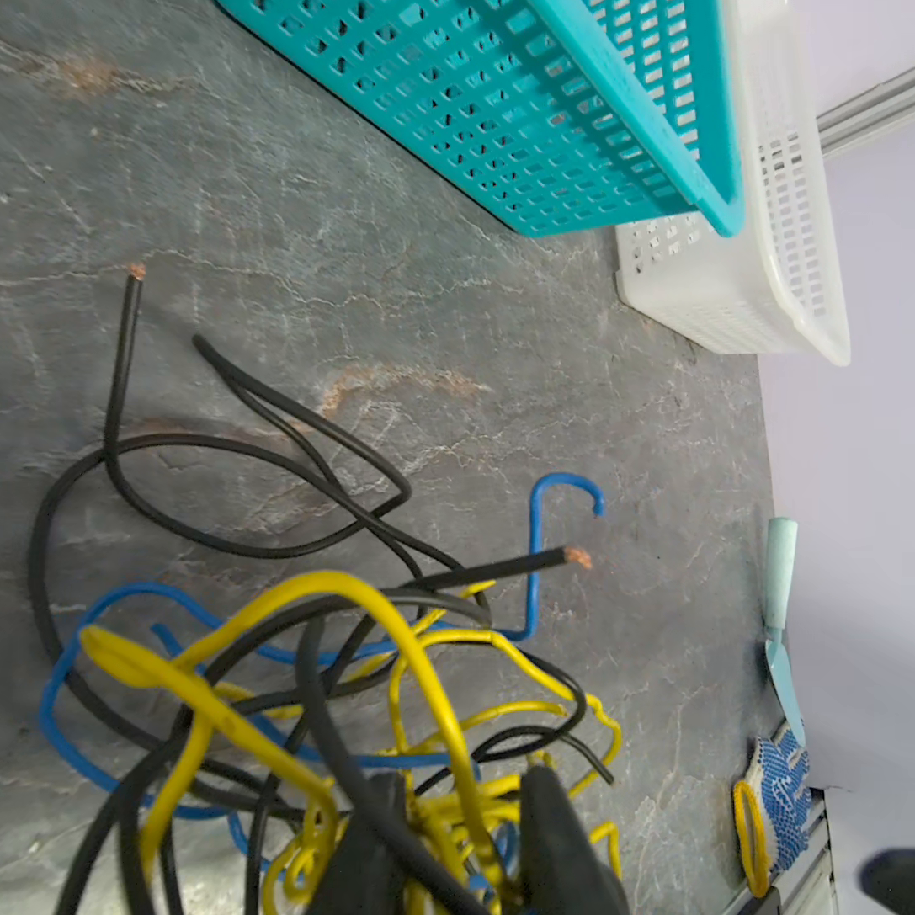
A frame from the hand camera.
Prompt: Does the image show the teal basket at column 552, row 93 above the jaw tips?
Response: yes

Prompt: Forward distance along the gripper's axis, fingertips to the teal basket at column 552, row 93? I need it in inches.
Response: around 7.0 in

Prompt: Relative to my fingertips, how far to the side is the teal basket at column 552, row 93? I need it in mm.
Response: right 38 mm

